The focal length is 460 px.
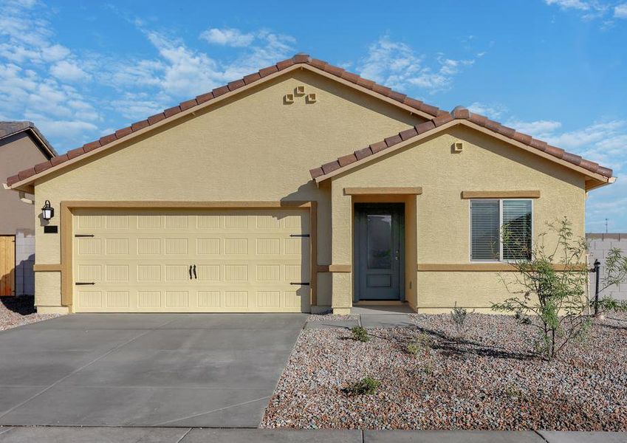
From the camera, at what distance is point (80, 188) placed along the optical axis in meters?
10.3

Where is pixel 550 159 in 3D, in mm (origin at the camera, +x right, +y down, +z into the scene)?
(4726, -1229, 9234)

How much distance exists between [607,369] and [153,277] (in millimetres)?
8547

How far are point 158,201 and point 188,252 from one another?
1.31m

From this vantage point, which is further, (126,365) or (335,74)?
(335,74)

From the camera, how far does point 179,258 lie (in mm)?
10266

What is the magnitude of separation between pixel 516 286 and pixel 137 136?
8.69 metres

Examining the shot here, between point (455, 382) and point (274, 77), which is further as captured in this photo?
point (274, 77)

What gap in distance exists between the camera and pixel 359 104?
10602 millimetres

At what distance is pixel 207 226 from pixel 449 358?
611cm

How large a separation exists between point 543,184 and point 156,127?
8.27 metres

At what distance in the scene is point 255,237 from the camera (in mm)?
10258

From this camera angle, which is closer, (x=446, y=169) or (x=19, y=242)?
(x=446, y=169)

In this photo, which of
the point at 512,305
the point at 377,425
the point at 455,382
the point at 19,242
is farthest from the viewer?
the point at 19,242

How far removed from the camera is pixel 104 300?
10.4 m

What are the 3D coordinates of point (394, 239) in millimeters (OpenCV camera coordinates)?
(1917, 427, 10930)

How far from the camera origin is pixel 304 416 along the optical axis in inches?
177

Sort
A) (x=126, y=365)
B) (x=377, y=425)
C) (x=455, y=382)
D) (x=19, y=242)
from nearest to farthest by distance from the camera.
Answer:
(x=377, y=425) < (x=455, y=382) < (x=126, y=365) < (x=19, y=242)

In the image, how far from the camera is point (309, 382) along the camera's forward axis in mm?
5441

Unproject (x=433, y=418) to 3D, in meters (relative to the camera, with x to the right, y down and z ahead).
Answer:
(1.14, 1.88, 4.42)

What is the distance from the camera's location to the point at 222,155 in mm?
10359

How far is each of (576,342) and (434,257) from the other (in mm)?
3056

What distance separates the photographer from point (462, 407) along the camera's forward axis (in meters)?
4.62
